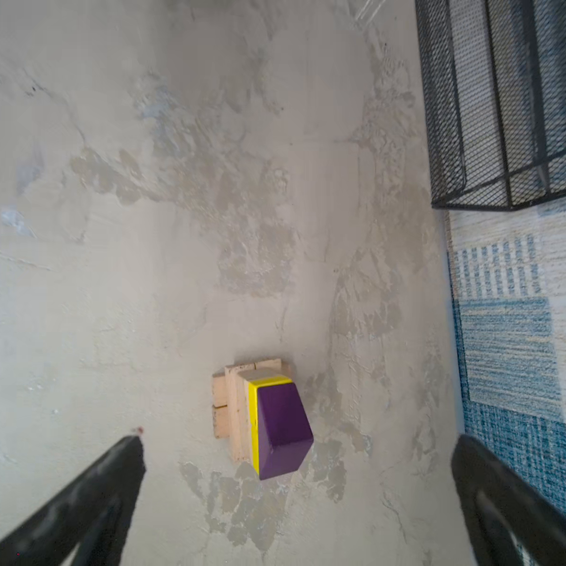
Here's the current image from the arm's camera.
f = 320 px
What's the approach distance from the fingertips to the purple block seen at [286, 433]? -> 7.9 centimetres
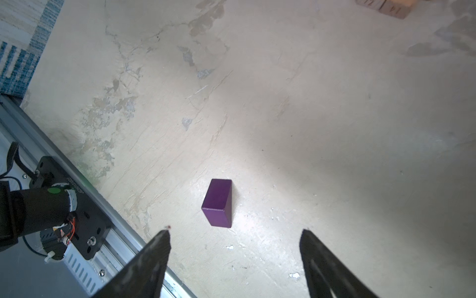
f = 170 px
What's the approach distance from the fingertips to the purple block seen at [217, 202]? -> 8.9 centimetres
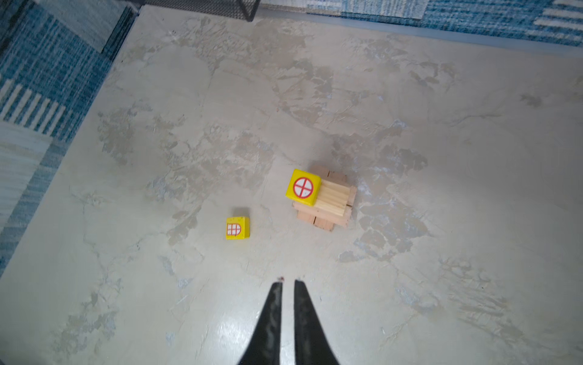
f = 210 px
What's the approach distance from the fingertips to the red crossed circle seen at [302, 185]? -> 12.3 centimetres
